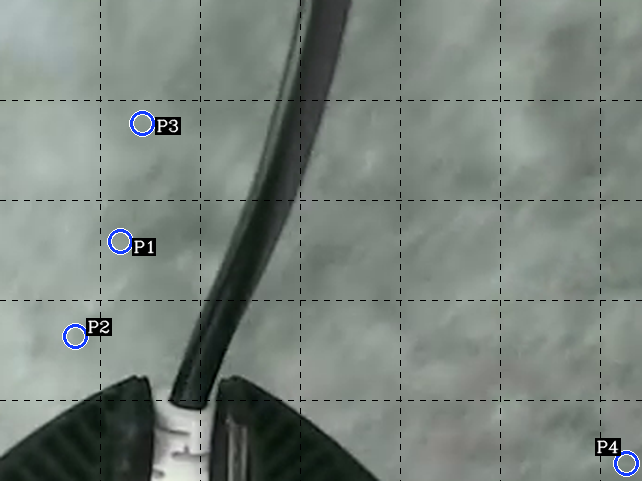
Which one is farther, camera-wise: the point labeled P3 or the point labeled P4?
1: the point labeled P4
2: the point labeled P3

1

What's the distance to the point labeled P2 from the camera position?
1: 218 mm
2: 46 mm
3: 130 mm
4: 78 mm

3

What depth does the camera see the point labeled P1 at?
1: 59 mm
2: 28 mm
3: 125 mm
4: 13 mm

3

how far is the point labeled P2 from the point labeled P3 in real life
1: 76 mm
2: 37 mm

2

